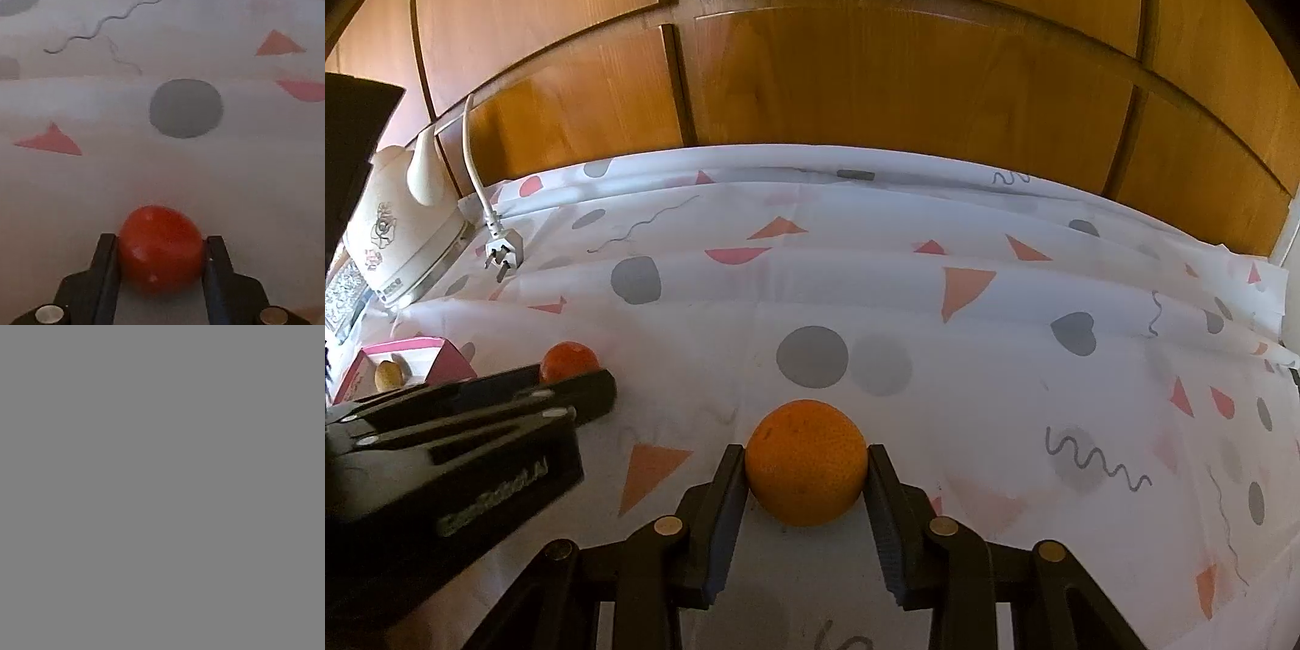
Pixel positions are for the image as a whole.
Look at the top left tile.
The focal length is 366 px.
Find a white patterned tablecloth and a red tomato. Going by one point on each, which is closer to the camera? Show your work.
White patterned tablecloth: pixel (222, 152), depth: about 15.3 cm
Red tomato: pixel (160, 247), depth: about 10.7 cm
Compare the depths: 10.7 < 15.3
Closer: red tomato
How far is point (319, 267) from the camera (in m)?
0.13
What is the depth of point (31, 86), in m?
0.15
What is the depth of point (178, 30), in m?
0.19
